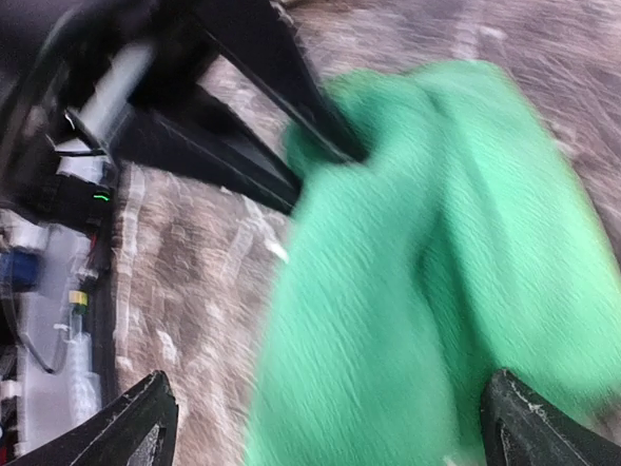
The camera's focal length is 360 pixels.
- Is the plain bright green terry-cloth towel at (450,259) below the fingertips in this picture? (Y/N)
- N.
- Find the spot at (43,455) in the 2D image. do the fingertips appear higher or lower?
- The fingertips are higher in the 2D image.
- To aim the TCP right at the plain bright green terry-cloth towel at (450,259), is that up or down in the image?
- I'd say up.
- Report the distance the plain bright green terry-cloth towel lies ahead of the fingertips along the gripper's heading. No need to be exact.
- That'd be 1 inch.
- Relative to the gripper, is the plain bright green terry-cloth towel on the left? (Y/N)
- N
